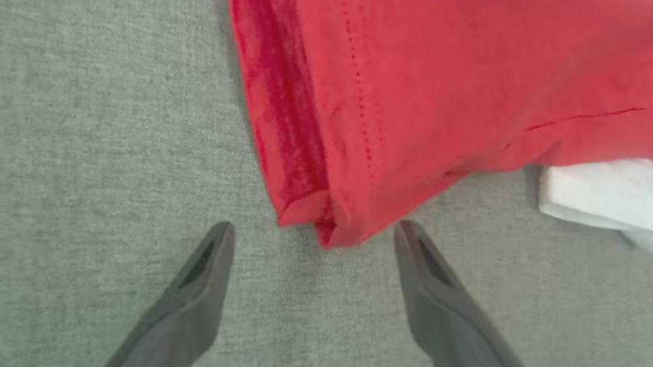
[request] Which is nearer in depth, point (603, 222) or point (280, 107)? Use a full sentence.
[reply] When point (603, 222) and point (280, 107) are compared by distance to the camera, the closer is point (280, 107).
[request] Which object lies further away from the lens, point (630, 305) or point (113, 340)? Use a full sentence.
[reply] Of point (630, 305) and point (113, 340), the one with the larger depth is point (630, 305).
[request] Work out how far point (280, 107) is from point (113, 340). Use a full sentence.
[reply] The actual distance between point (280, 107) and point (113, 340) is close to 0.086 meters.
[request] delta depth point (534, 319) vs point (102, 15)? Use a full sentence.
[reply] Seen from the camera, point (534, 319) lies further off than point (102, 15) by about 0.059 meters.
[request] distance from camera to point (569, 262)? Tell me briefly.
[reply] From the lens, point (569, 262) is about 0.206 meters away.
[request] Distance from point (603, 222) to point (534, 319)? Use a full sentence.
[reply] Measured in 3D, the distance from point (534, 319) to point (603, 222) is 0.058 meters.
